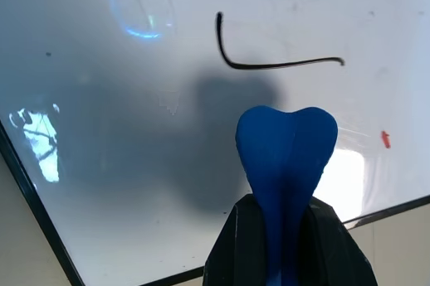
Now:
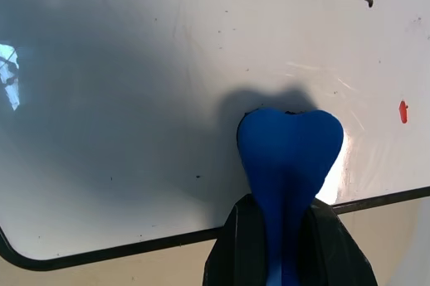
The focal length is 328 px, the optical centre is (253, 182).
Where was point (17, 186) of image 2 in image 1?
[87, 235]
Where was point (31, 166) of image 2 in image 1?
[97, 218]
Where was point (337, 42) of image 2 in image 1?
[321, 94]
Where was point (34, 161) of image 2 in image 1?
[99, 214]
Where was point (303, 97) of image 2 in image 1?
hidden
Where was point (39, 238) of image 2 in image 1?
[104, 276]
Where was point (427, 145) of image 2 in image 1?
[412, 163]
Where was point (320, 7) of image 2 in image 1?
[304, 71]
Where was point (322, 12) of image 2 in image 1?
[305, 74]
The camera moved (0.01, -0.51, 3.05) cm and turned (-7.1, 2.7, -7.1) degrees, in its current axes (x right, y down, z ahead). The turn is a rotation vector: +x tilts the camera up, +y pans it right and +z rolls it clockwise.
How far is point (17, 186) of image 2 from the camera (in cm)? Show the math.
In image 1: (87, 235)
Lens distortion: small
With the camera's turn undone = (87, 235) rotated by (7.1, -2.7, 7.1) degrees = (66, 173)
Parallax in x = 66 - 17 = 49 px
Pixels from centre = 66 - 253 = -187 px
Depth = (focal length · move right - pixels from centre · move ahead) / parallax = (328 · 0.01 - (-187) · 3.05) / 49 = (3.28 - (-570.35)) / 49 = 573.63 / 49 = 11.7 cm
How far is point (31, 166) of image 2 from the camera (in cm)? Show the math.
In image 1: (97, 218)
Lens distortion: small
With the camera's turn undone = (97, 218) rotated by (7.1, -2.7, 7.1) degrees = (77, 157)
Parallax in x = 77 - 31 = 46 px
Pixels from centre = 77 - 253 = -176 px
Depth = (focal length · move right - pixels from centre · move ahead) / parallax = (328 · 0.01 - (-176) · 3.05) / 46 = (3.28 - (-536.8)) / 46 = 540.08 / 46 = 11.7 cm
